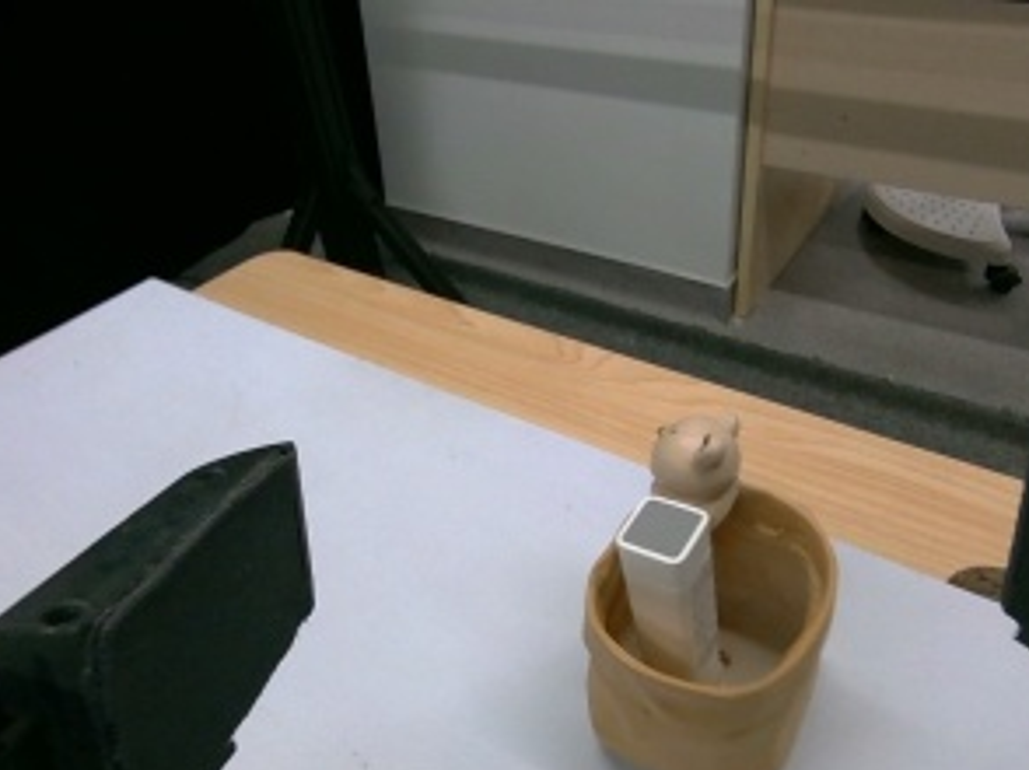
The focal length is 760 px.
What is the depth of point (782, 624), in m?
0.258
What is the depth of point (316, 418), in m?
0.402
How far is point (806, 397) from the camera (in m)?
1.390
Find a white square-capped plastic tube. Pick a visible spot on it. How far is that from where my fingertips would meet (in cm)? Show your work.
Where the fingertips would meet: at (650, 463), depth: about 11.2 cm
White square-capped plastic tube: at (666, 530), depth: about 20.3 cm
Ahead = object depth - fingertip depth = 20.3 - 11.2 = 9.1 cm
Right of the fingertips: about 1.2 cm
Down from the fingertips: about 2.3 cm
Total distance = sqrt(ahead^2 + right^2 + down^2) = sqrt(9.1^2 + 1.2^2 + 2.3^2) = 9.5 cm
